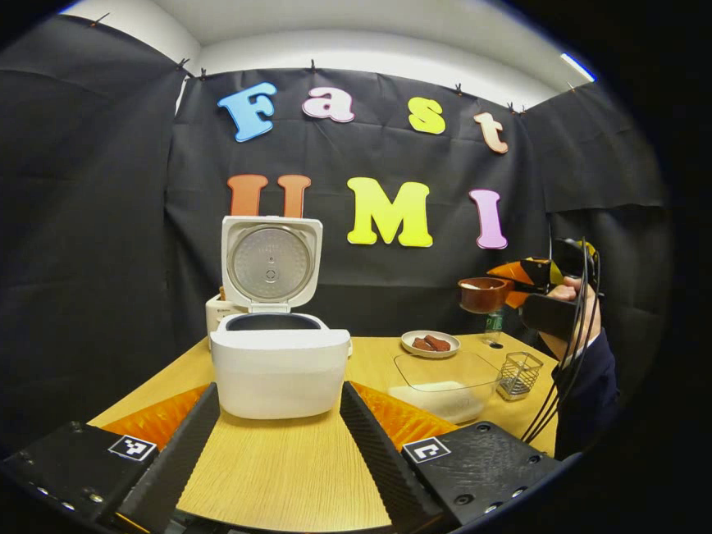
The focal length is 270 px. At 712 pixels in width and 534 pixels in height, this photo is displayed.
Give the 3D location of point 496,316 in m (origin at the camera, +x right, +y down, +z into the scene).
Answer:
(0.470, 0.171, 0.756)

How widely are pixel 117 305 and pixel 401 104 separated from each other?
138.2cm

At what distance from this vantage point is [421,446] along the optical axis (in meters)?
0.071

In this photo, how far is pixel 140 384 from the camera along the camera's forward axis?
0.567 m

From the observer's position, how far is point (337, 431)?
33.2 centimetres

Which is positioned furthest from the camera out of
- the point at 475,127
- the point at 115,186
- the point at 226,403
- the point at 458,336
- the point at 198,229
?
the point at 475,127

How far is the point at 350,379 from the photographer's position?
52.8 cm

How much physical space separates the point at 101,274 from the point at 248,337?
0.585 m

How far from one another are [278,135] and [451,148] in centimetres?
71.1

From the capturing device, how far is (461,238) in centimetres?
98.0

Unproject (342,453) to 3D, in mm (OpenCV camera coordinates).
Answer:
(2, 291, 279)

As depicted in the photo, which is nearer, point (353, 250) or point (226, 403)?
point (226, 403)

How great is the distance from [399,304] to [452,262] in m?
0.282

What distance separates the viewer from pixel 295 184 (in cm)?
87.8

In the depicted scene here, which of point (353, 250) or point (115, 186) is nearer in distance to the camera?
point (115, 186)

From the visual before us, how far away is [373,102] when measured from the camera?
0.918 m

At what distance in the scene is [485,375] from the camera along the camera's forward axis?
0.546 m
